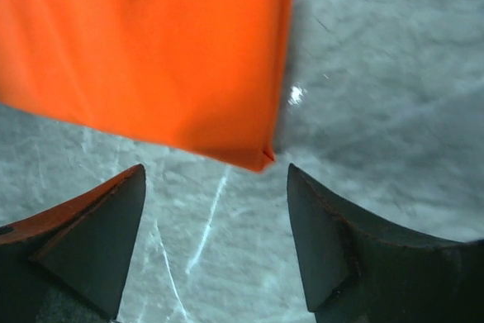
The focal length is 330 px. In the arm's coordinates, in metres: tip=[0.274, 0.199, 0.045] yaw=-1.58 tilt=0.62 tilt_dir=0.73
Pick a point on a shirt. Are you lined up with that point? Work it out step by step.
Shirt: pixel (121, 27)
Going straight down, the gripper lands at: (236, 151)
Offset right in the image ≈ -0.061 m
Offset up in the image ≈ 0.059 m
Image right, in the arm's axes = (cos(yaw), sin(yaw)) = (cos(-1.58), sin(-1.58)) = (-0.009, -1.000)
Image up, in the arm's axes = (-sin(yaw), cos(yaw)) = (1.000, -0.009)
Move = offset right · image right + offset up · image up = -0.061 · (-0.009, -1.000) + 0.059 · (1.000, -0.009) = (0.060, 0.060) m
Target = tip + move = (0.274, 0.199) + (0.060, 0.060) = (0.334, 0.259) m
Length of the move = √(0.060² + 0.060²) = 0.085 m
Lined up (within 0.02 m)? 0.085 ≥ 0.02, so no
